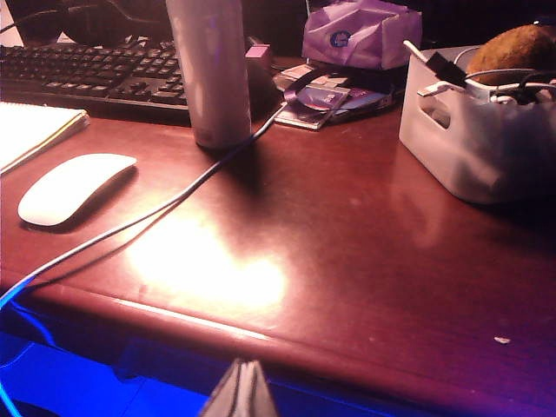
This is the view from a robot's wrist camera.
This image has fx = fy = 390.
If I'm looking through this camera, how far away is the spot at pixel <487, 104>? (in mm) Leave out the unit.
Answer:
277
If I'm looking through this camera, how far away is the spot at pixel <529, 253>? (in mm) Leave out the unit.
Answer:
273
If I'm looking through this camera, how far away is the spot at pixel <402, 85>? (in mm) Leave out the unit.
Answer:
523
If I'm looking through this camera, how far away is the spot at pixel <414, 232>? (in mm) Leave out the unit.
Answer:
295
If I'm looking through this camera, how far away is the spot at pixel <212, 335>? (in mm) Leave out the unit.
Answer:
227
If I'm looking through this camera, how far away is the spot at pixel <180, 22>? (in mm) Leave out the unit.
Answer:
350
From this vantage point, how far off is the spot at pixel <398, 161>? (in mm) Leave out the unit.
Answer:
382
